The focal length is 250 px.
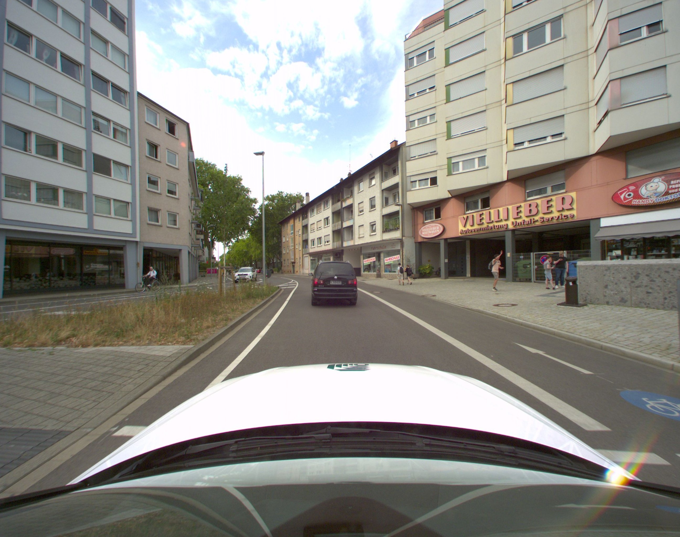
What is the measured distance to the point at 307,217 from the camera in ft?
157

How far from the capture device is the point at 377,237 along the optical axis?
93.4 ft

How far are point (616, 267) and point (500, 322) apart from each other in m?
4.30

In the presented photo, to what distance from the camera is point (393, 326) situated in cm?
633

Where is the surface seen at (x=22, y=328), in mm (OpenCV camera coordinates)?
(-6653, 1243, 5246)

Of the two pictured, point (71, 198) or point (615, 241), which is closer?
point (615, 241)

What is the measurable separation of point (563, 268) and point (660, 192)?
4.82 m

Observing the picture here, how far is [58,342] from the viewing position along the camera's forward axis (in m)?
4.65

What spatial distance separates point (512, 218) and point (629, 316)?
12.1 meters

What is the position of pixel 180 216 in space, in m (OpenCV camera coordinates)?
(-15.52, -4.71, 24.05)

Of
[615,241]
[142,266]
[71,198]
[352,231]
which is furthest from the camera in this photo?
[352,231]

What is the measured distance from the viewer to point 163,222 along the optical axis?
22483 millimetres

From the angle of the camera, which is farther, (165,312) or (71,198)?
(71,198)

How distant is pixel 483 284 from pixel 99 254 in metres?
30.8

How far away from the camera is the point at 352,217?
33.4m

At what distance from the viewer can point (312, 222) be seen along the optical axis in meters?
46.2

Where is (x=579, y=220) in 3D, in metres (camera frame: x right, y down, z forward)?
(13.00, -2.55, 14.09)

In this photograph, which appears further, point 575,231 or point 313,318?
point 575,231

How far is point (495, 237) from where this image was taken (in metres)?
22.5

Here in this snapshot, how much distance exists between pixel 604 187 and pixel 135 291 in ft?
92.5

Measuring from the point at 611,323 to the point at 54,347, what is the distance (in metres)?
11.7

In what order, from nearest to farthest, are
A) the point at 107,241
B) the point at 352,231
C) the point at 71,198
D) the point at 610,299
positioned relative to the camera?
the point at 610,299, the point at 71,198, the point at 107,241, the point at 352,231

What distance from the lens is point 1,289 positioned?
13.7 metres
